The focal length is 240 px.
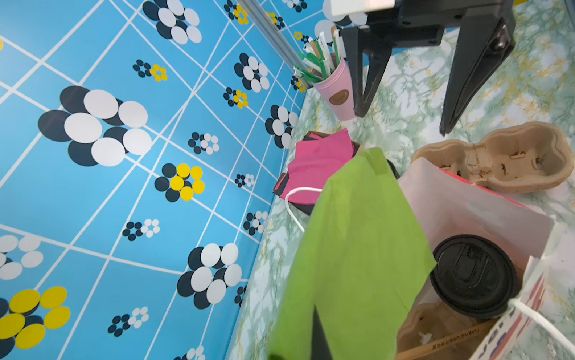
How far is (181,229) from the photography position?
0.62m

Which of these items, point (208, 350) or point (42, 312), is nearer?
point (42, 312)

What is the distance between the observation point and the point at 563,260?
330 mm

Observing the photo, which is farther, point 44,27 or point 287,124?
point 287,124

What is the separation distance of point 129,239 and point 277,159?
0.48 metres

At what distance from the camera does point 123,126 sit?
538mm

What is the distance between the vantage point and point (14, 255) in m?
0.42

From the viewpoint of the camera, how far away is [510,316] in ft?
0.55

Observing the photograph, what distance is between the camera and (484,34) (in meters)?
0.15

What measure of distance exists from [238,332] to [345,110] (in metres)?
0.63

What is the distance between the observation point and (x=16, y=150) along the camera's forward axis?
427 millimetres

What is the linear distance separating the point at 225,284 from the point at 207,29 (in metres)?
0.67

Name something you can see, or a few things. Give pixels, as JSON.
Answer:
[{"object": "sheet", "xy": [349, 252]}]

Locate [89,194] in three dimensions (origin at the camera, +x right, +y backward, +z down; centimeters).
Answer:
(-38.6, -49.5, 2.4)

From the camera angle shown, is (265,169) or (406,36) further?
(265,169)

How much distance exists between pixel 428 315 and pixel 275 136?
650 millimetres

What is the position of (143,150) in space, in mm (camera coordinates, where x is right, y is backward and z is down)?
(-324, -564, -64)

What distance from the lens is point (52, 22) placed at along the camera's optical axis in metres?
0.46
